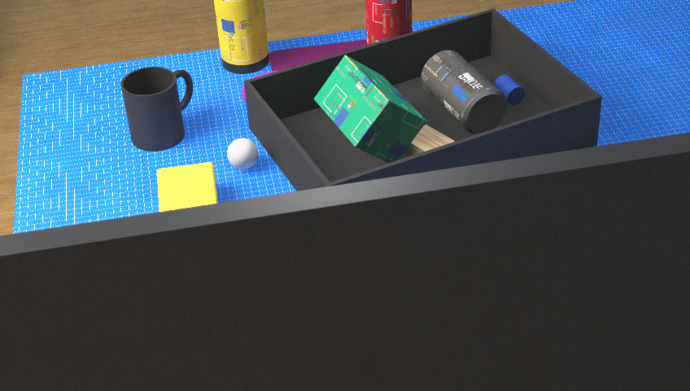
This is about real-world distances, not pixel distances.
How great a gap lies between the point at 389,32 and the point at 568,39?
0.903 feet

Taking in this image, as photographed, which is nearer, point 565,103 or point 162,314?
point 162,314

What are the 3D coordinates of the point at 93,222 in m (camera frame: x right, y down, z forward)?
(-0.156, 0.017, 0.737)

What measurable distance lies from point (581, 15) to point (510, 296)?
106.7 cm

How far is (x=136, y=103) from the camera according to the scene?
152.4 centimetres

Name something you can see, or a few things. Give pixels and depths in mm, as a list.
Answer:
- cylinder [509, 89]: 1594 mm
- ball [242, 153]: 1500 mm

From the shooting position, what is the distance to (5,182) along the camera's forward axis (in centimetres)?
264.7

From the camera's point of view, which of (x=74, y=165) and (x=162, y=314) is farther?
(x=74, y=165)

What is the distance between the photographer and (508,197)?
29.98 inches

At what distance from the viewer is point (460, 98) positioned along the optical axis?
1531mm

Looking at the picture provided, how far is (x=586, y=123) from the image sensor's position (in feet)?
4.92

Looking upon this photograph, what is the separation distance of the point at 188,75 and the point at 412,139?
0.32 m

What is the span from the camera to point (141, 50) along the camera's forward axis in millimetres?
3074

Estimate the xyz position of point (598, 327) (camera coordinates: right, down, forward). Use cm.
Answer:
(18.2, 9.5, 85.1)

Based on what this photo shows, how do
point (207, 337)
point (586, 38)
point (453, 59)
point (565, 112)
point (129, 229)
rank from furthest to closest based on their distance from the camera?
point (586, 38)
point (453, 59)
point (565, 112)
point (207, 337)
point (129, 229)

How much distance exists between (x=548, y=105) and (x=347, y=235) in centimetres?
90.2

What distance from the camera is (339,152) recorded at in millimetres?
1540

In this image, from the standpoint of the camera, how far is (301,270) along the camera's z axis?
0.77 meters
